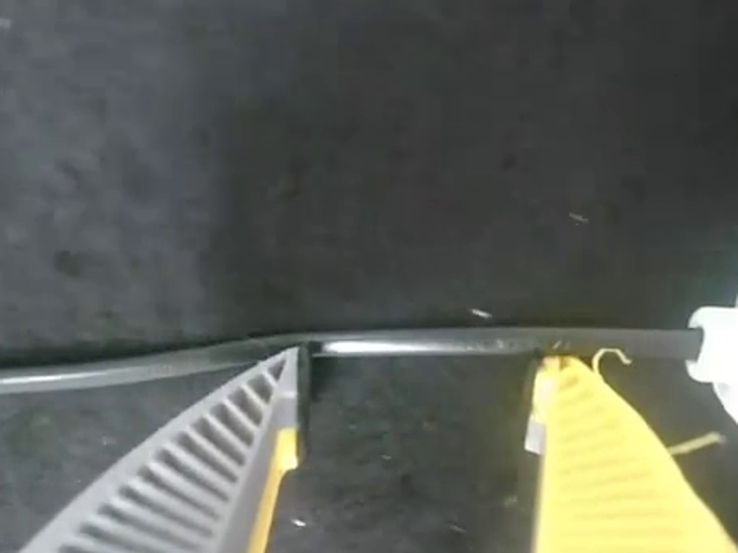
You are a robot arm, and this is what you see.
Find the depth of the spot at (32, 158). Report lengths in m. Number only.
0.129
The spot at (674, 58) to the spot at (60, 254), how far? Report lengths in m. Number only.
0.114
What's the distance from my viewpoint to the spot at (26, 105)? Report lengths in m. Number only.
0.126
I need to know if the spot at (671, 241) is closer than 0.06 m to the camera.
Nope.
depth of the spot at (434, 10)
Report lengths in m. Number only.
0.120
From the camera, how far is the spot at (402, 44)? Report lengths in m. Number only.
0.122
